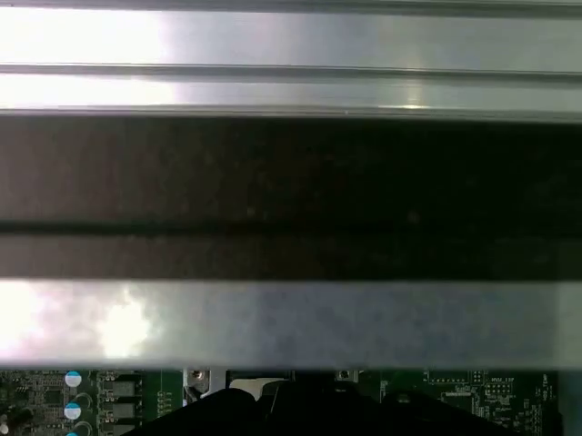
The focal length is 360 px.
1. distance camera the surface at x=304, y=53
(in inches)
It's about 8.0 inches away.
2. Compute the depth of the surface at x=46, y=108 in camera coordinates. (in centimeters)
About 20.0 centimeters from the camera.
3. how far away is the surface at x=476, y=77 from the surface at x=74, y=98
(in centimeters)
Close to 23.0 centimeters.
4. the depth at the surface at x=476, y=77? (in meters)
Roughly 0.207 meters.
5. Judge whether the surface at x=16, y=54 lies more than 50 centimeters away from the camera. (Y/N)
N
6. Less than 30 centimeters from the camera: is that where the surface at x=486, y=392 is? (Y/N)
Y
